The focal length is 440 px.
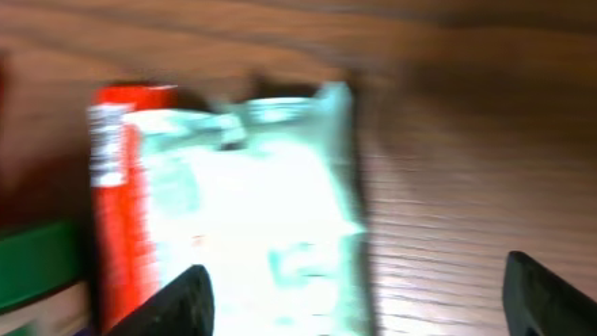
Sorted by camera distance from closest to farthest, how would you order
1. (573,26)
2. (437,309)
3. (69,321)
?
(573,26)
(437,309)
(69,321)

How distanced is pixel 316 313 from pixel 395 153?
60 millimetres

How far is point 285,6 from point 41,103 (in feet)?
0.400

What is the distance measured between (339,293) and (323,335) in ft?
0.049

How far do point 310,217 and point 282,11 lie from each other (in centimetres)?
7.7

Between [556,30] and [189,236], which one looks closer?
[556,30]

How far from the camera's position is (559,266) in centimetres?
13.7

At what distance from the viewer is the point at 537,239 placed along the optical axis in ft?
0.455

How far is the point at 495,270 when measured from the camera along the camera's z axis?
145 millimetres

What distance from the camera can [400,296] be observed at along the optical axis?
15.8 cm

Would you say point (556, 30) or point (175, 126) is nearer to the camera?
point (556, 30)

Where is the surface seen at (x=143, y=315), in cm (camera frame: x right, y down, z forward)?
(-2.5, 2.4, 7.7)

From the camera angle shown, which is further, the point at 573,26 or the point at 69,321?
the point at 69,321

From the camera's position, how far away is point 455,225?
0.148m

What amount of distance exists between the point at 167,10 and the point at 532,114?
0.469 ft

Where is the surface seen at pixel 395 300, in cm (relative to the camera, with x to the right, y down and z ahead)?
(3.5, 4.7, 15.9)

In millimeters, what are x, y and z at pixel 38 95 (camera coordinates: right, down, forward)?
(-115, -33, 206)

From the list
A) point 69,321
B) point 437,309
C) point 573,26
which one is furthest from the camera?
point 69,321

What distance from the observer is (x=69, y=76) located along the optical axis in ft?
0.653

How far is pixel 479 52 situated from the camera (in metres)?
0.138

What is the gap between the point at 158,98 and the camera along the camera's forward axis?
0.588 feet

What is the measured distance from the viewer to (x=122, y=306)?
188 millimetres
